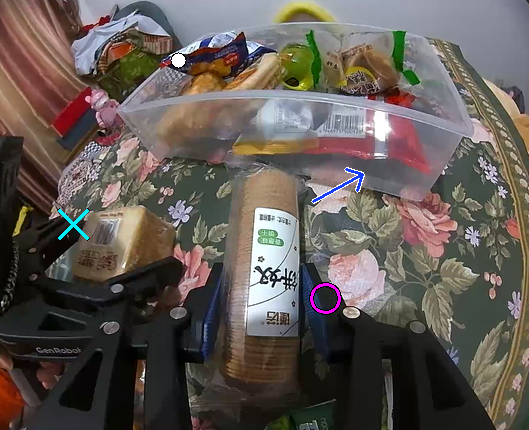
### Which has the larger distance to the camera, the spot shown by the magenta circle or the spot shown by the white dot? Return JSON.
{"estimate": "spot shown by the white dot"}

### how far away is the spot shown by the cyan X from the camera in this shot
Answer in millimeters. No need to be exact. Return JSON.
{"estimate_mm": 140}

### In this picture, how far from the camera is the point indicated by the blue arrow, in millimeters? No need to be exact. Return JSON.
{"estimate_mm": 131}

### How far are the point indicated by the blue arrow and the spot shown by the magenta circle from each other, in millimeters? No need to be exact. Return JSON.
{"estimate_mm": 83}

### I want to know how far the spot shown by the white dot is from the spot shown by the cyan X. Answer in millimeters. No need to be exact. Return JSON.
{"estimate_mm": 174}

